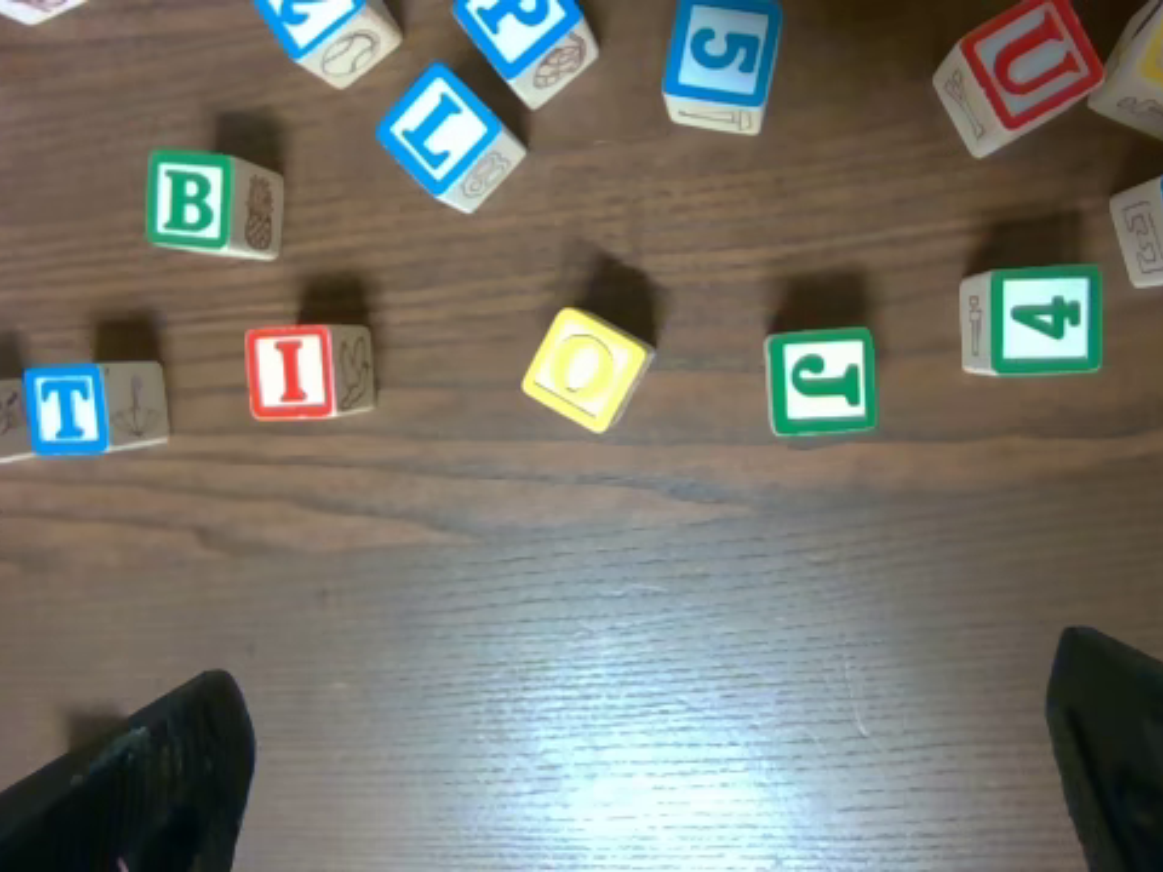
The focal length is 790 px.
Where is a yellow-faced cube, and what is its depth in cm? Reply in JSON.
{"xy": [592, 359], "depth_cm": 23.9}
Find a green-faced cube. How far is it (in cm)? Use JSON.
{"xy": [822, 359], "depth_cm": 23.0}
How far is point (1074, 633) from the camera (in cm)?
9.1
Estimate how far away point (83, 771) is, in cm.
7.0
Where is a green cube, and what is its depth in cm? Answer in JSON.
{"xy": [1033, 313], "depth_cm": 22.1}
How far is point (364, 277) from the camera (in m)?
0.278
